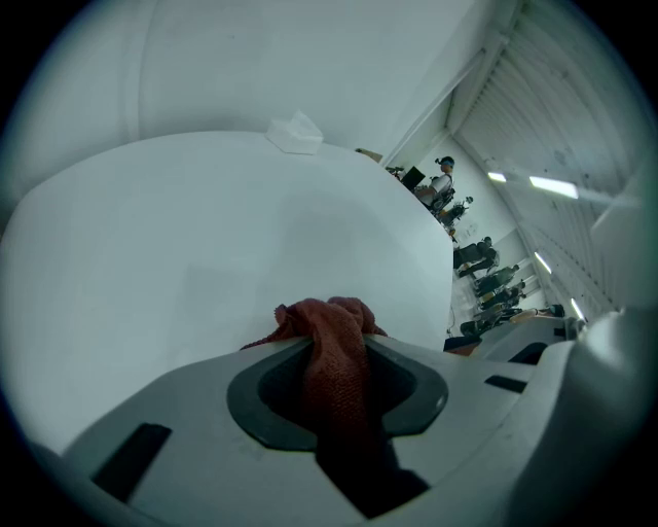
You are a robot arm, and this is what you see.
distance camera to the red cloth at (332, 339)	9 centimetres
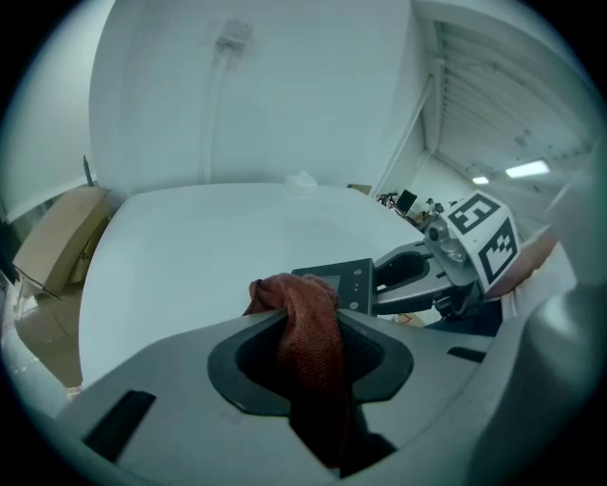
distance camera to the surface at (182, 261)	21 centimetres
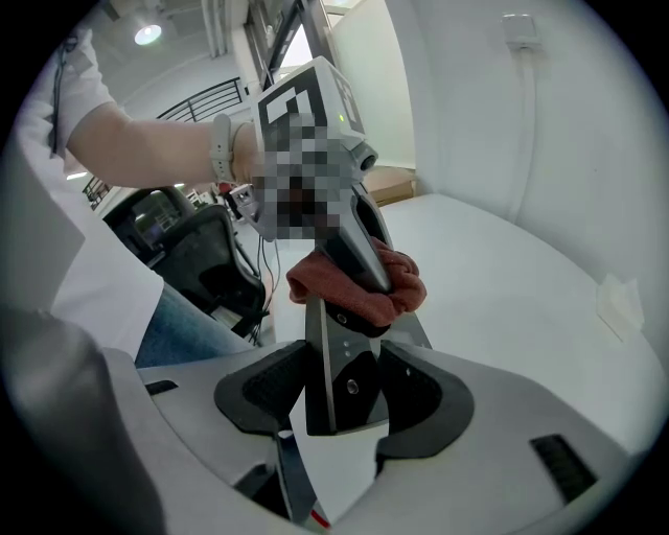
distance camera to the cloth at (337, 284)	12 centimetres
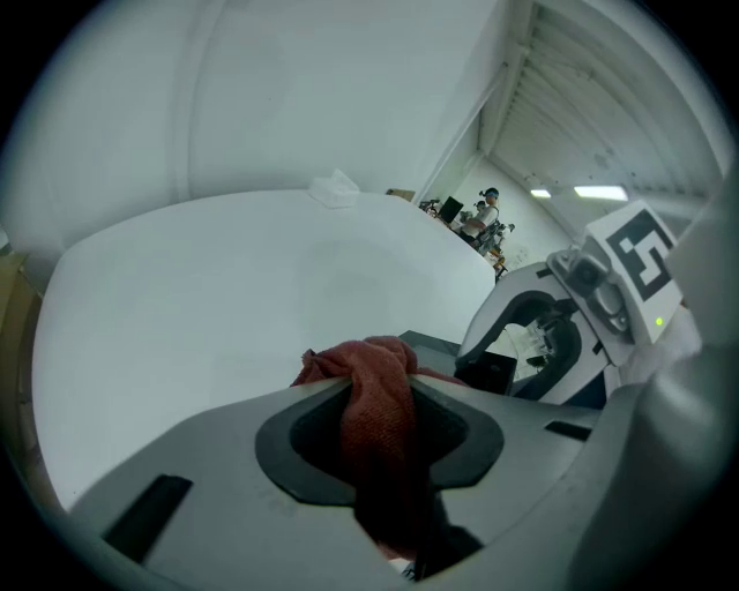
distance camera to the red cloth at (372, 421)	7 centimetres
